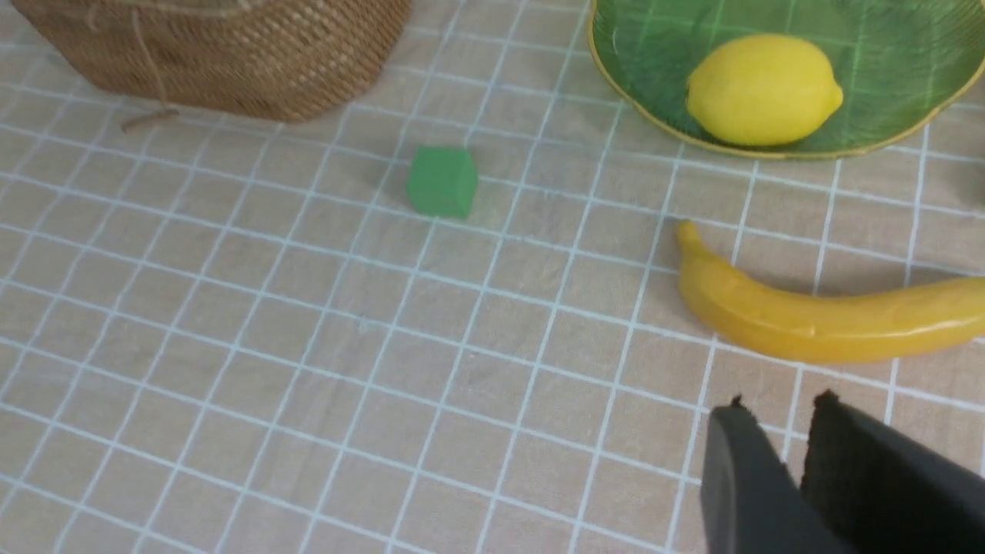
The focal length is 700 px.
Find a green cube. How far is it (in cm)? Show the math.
Location: (442, 181)
Edge pixels: (438, 216), (445, 147)
Apparent size = sqrt((445 - 438)^2 + (216 - 147)^2) = 69 px
Actual size: about 4.6 cm
Distance = focal length * actual size / apparent size = 700 * 4.6 / 69 = 46.7 cm
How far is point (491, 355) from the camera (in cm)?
42.7
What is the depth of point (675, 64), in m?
0.493
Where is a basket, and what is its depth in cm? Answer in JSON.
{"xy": [275, 60], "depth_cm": 45.0}
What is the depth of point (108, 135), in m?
0.542
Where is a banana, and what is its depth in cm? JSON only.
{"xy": [918, 320], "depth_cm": 36.6}
